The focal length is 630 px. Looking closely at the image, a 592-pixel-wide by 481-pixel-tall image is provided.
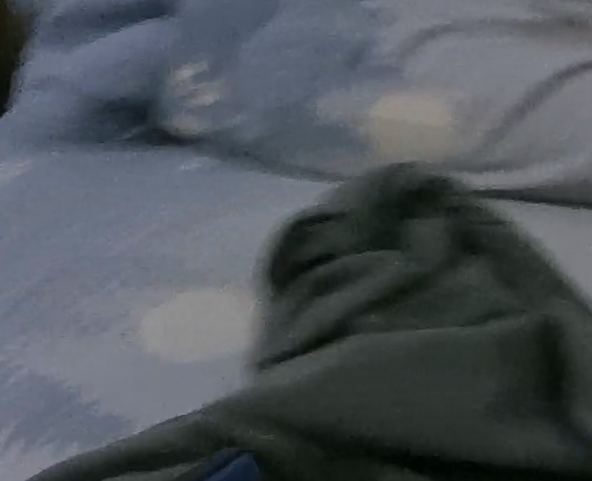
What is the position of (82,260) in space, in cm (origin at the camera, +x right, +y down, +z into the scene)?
(-16.7, 1.2, 47.2)

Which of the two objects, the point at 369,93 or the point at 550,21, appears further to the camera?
the point at 550,21

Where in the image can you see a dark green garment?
(435,372)

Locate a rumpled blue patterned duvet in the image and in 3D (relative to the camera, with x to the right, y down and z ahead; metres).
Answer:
[309,16], at (0.004, -0.224, 0.612)

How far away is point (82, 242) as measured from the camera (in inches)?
19.57

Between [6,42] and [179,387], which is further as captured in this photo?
[6,42]

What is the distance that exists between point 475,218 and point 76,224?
0.35 m

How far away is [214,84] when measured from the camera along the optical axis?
0.63 m

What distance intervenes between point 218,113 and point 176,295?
10.45 inches

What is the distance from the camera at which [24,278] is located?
448 millimetres

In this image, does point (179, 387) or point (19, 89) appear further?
point (19, 89)

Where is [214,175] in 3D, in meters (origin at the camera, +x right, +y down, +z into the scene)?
(-0.082, -0.064, 0.626)

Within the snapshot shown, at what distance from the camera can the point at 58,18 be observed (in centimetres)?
74.5

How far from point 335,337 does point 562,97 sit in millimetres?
390

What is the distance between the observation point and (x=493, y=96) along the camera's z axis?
564 mm

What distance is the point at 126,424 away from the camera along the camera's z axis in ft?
1.01

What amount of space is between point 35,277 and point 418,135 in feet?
1.15

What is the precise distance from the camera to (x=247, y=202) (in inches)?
22.18

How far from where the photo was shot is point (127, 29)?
682 mm
